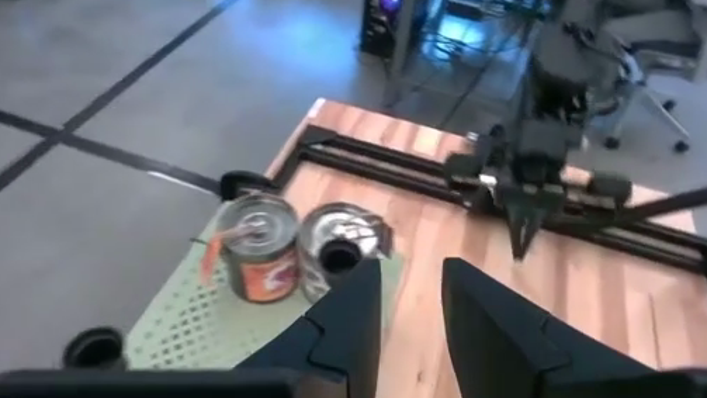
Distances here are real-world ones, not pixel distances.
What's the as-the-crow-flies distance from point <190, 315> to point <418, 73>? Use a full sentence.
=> A straight line from point <190, 315> to point <418, 73> would be 7.2ft long.
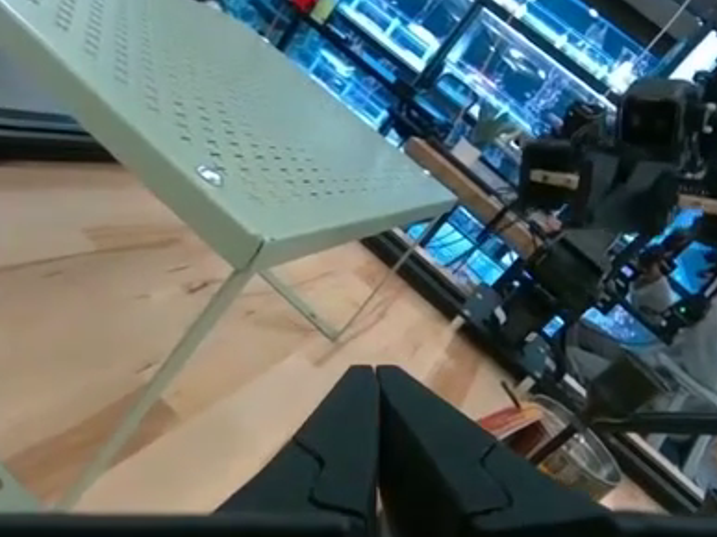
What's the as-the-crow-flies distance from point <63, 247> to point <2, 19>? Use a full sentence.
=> A straight line from point <63, 247> to point <2, 19> would be 0.7ft long.
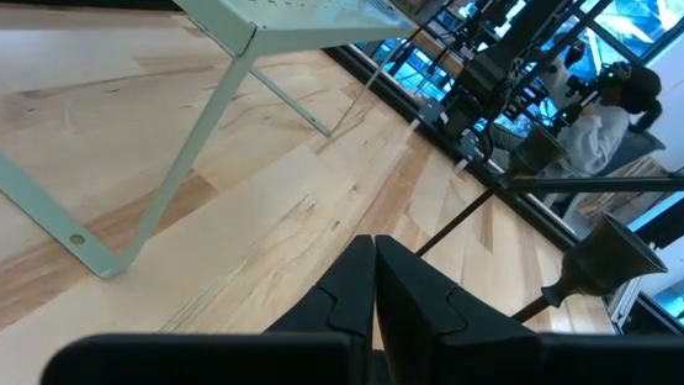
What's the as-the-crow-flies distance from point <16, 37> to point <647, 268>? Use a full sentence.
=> A straight line from point <16, 37> to point <647, 268> would be 1.4ft long.
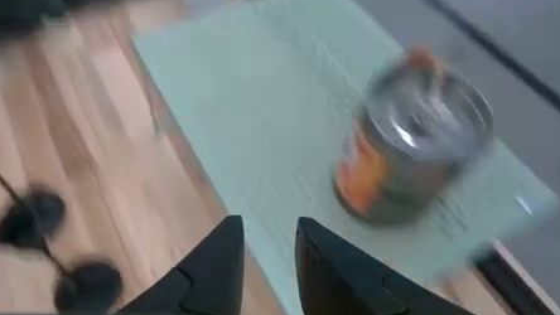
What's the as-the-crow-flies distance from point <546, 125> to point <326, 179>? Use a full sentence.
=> A straight line from point <546, 125> to point <326, 179> would be 5.6ft long.
